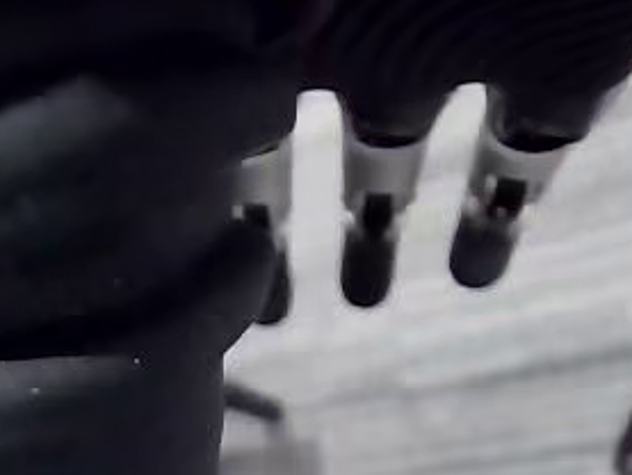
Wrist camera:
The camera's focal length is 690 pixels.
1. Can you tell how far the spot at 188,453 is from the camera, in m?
0.067m
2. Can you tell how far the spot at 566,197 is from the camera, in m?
0.661m
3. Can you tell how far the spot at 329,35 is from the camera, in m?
0.091m
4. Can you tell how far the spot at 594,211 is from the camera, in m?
0.645m
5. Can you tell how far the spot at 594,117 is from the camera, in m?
0.119m
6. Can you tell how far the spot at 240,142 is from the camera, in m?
0.064m
